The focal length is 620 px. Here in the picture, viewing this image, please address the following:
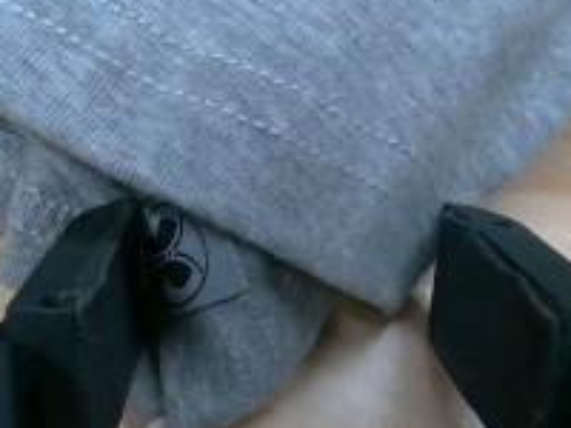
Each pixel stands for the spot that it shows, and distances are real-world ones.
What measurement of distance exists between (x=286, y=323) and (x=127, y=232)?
26 millimetres

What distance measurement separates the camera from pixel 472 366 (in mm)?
83

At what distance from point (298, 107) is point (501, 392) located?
0.147 feet

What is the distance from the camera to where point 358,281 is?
3.47 inches

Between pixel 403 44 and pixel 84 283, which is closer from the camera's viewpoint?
pixel 84 283

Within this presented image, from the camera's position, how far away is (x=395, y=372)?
0.105m

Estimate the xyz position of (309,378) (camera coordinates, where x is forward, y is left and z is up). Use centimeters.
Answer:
(10.2, -0.4, -2.7)

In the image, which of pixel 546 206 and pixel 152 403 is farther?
pixel 546 206

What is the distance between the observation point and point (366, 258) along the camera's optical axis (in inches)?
3.48

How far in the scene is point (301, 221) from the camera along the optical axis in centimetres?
8.5

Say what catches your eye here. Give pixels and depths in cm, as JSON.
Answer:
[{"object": "small label", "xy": [178, 258], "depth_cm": 8.6}]

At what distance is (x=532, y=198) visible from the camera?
12.0 cm

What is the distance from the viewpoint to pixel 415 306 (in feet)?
0.332

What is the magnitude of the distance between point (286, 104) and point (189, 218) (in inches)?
0.82

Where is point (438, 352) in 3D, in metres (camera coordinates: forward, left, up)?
(0.106, -0.025, -0.023)

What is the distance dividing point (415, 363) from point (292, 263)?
3.4 cm

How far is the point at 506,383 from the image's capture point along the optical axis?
0.076m
